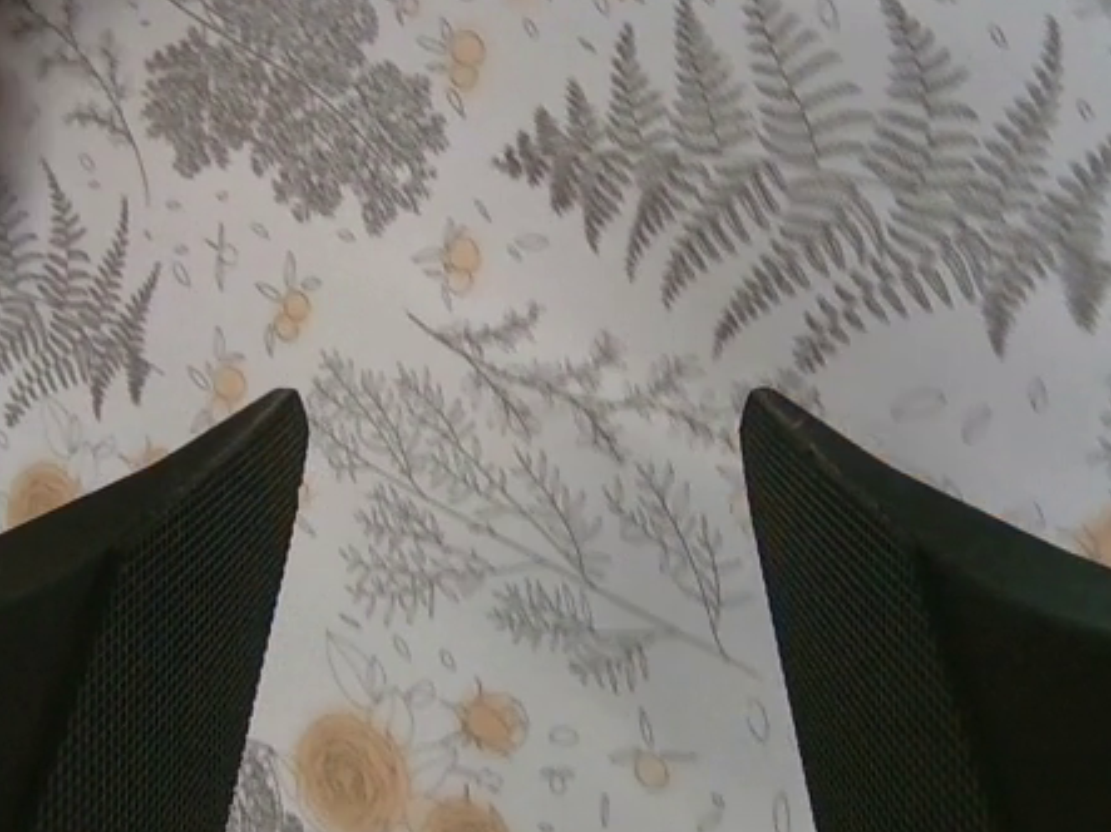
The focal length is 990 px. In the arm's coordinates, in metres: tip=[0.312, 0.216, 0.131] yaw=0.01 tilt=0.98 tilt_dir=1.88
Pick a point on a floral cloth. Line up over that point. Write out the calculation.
Floral cloth: at (598, 61)
Where the gripper would land: (708, 378)
Gap right in the image ≈ -0.029 m
Gap up in the image ≈ 0.085 m
Image right, in the arm's axes = (cos(yaw), sin(yaw)) = (cos(0.01), sin(0.01)) = (1.000, 0.010)
Image up, in the arm's axes = (-sin(yaw), cos(yaw)) = (-0.010, 1.000)
Move = gap right × image right + gap up × image up = -0.029 × (1.000, 0.010) + 0.085 × (-0.010, 1.000) = (-0.030, 0.085) m
Goal = tip + move = (0.312, 0.216) + (-0.030, 0.085) = (0.282, 0.301) m
Length of the move = √((-0.030)² + 0.085²) = 0.090 m
Lined up to begin with (within 0.02 m)? 0.090 ≥ 0.02, so no
